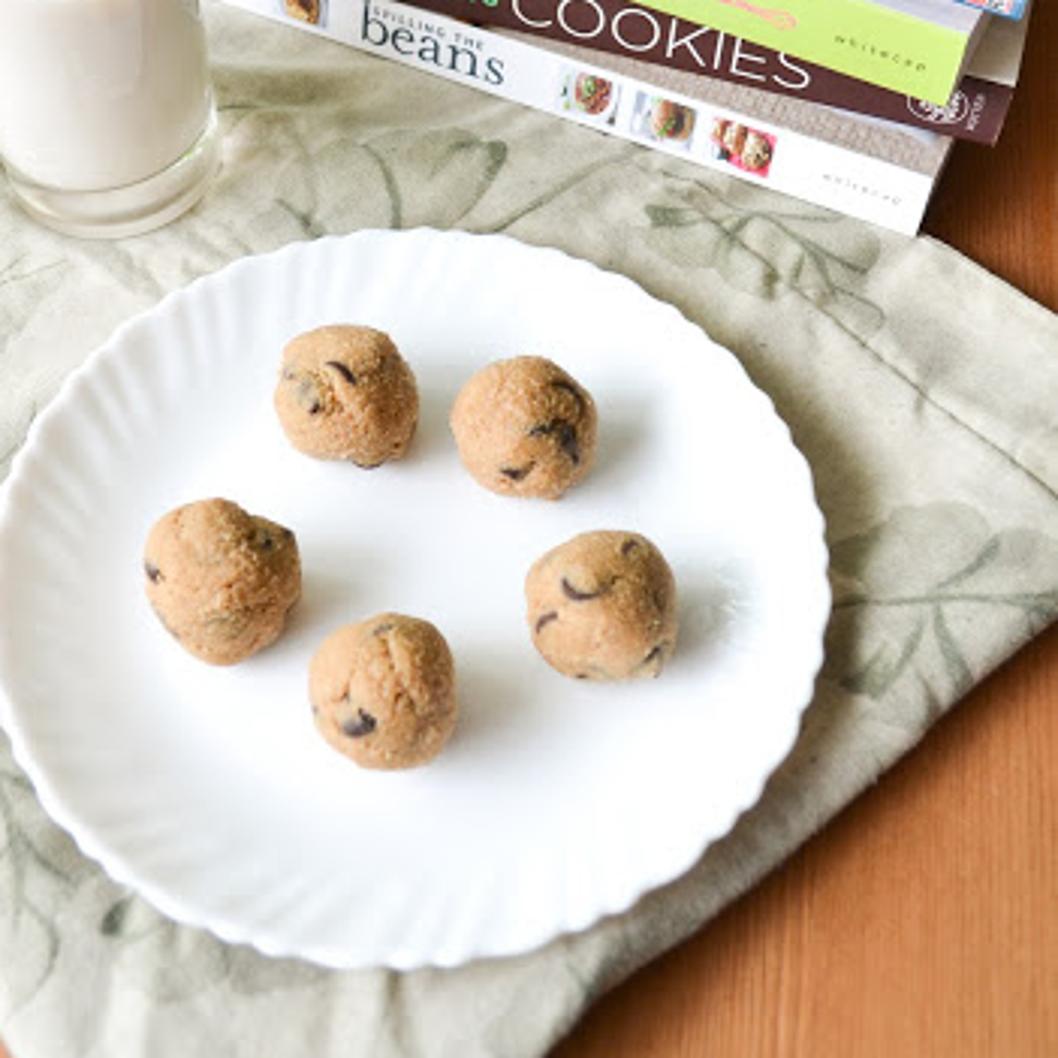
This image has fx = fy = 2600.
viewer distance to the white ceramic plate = 605 mm
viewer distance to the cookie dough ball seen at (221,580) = 571 mm
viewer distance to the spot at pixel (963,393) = 644 mm
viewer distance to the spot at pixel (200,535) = 577 mm
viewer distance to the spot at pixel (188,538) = 578 mm
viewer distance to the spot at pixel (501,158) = 704 mm
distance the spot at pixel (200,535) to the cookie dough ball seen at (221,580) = 12 mm
